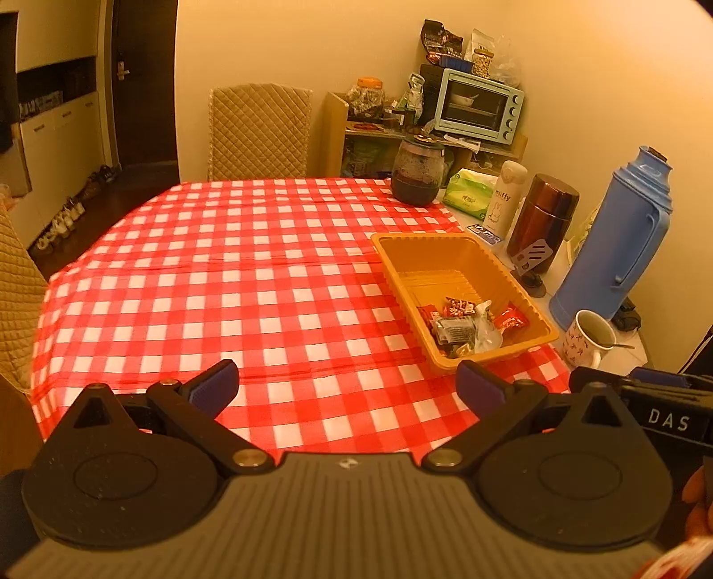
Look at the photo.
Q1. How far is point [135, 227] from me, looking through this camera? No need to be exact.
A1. 60 cm

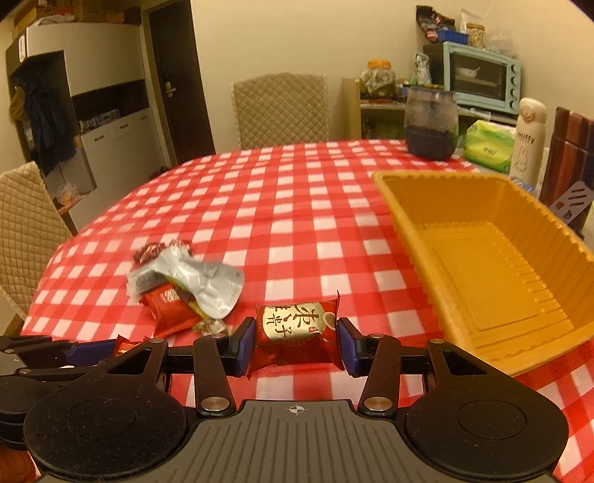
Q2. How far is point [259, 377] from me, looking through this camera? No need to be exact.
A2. 20 cm

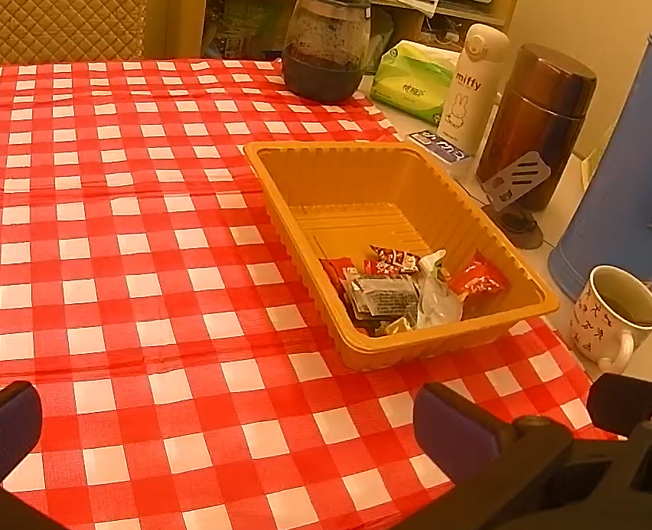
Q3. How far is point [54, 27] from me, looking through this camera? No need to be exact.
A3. 121 cm

